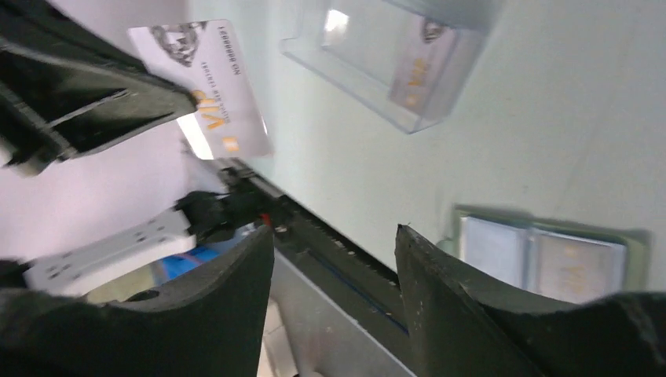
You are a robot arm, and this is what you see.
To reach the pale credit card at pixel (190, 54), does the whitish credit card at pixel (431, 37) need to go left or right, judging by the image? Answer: left
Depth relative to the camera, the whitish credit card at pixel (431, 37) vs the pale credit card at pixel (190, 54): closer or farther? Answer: farther
